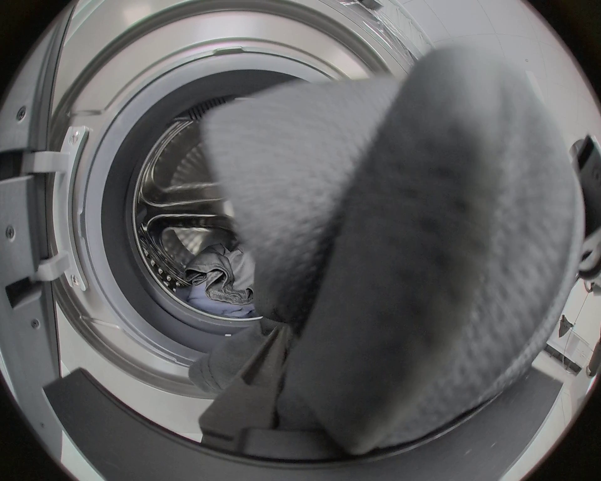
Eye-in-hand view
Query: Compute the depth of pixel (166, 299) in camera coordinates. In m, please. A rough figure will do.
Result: approx. 0.16 m
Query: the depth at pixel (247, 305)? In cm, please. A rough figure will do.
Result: approx. 24 cm
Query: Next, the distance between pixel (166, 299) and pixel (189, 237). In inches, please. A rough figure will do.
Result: approx. 10 in
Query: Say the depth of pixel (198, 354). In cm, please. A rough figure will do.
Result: approx. 14 cm
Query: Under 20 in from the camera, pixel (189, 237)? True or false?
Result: true
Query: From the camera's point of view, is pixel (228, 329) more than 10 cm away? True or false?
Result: true
